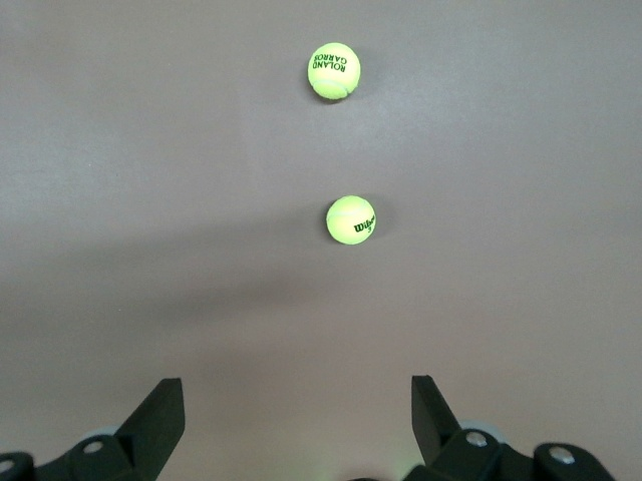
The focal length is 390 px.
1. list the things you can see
two tennis balls, black gripper fingers, grey surface
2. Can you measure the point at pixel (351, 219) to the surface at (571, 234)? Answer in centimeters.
34.0cm
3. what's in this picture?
Two yellow-green tennis balls sit on a plain grey surface, with the black gripper fingers showing at the bottom edge.
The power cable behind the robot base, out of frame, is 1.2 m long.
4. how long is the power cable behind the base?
The power cable is 1.2 m long.
